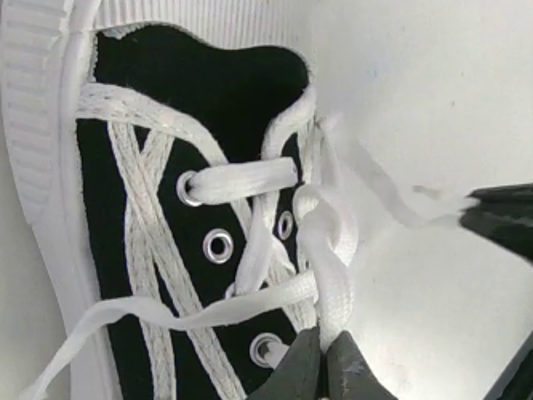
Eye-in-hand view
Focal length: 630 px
From the fingertips, how far forward (along the gripper axis) is the black tongue located at x=236, y=90? In millimeters, please. Tell me briefly. 65 millimeters forward.
Find the left/right offset of the shoe located at x=164, y=135 relative to the tips of the gripper. In millimeters, please. Tell me briefly. Looks like 38 millimeters left.
In the left-right direction, how far is the black tongue located at x=236, y=90 from the fingers? In millimeters, please. Tell me briefly. Something like 24 millimeters left.
depth of the shoe located at x=164, y=135
In millimeters, please. Answer in a sentence. Its depth is about 150 millimeters.
